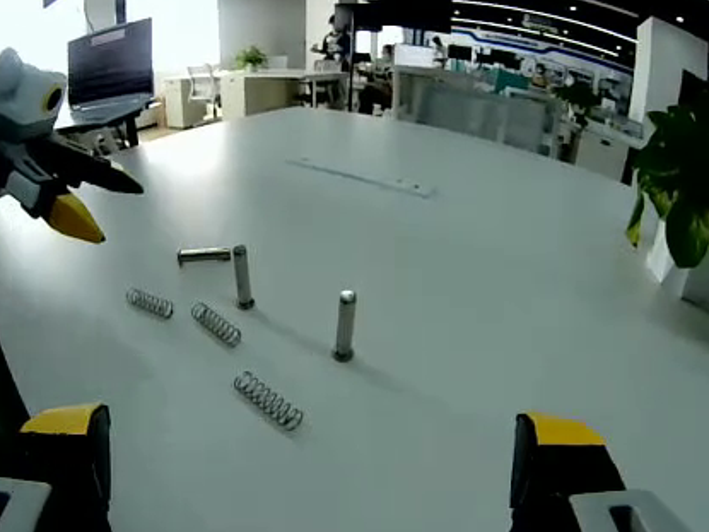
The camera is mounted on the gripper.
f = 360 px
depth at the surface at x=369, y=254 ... 0.41 m
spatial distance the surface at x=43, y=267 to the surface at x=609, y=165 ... 3.13 m
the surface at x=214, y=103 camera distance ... 3.79 m
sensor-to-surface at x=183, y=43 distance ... 3.70 m
